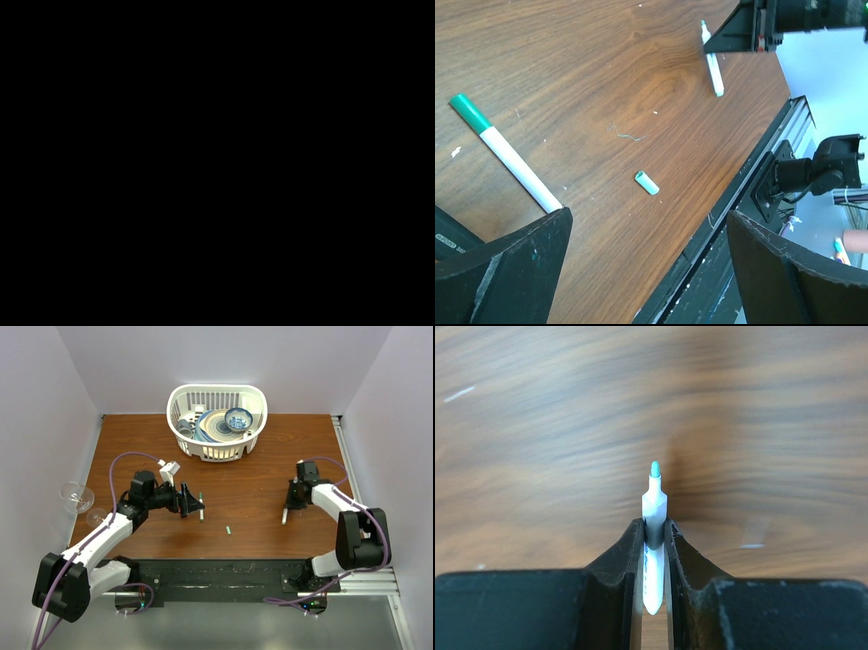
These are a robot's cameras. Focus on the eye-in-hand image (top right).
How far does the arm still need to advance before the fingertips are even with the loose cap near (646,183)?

The loose cap near (646,183) is 12.0 centimetres ahead.

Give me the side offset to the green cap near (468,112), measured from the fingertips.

Something like 13.6 centimetres to the left.

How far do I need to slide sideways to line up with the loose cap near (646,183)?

1.0 centimetres to the left, roughly.

